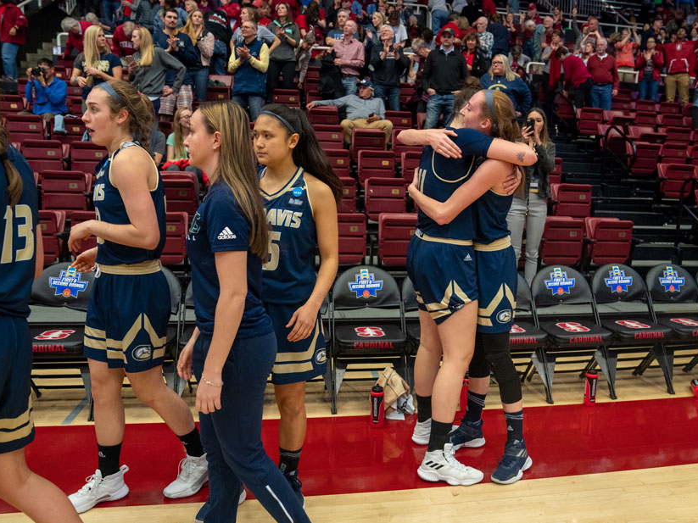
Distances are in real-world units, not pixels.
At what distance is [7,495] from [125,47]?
306 inches

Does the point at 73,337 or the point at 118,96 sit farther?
the point at 73,337

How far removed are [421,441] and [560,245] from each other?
310 cm

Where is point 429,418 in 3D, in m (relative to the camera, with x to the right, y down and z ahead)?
(0.44, 0.86, 3.20)

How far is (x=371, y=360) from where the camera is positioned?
3.81 meters

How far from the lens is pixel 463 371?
2760 millimetres

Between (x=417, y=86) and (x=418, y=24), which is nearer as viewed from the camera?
(x=417, y=86)

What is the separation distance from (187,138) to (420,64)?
8221mm

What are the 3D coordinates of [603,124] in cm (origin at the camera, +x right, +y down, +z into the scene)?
(417, -225, 947)

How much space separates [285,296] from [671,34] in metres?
13.9

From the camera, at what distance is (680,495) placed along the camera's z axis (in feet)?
8.95

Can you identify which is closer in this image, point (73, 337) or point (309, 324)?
point (309, 324)

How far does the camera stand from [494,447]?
3217 mm

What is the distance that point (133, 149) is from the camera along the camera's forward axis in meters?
2.32

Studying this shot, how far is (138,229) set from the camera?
7.43ft

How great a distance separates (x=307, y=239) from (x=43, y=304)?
7.83ft

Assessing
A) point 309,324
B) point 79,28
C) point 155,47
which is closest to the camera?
point 309,324

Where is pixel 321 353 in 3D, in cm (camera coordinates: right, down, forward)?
(-12, 39, 248)

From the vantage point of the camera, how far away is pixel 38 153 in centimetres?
630

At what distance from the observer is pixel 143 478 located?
9.24 ft

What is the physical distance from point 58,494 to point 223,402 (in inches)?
24.1

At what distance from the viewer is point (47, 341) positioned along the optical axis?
3414 mm

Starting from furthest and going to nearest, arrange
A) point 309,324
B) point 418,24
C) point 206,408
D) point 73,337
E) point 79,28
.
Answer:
point 418,24 > point 79,28 > point 73,337 > point 309,324 > point 206,408
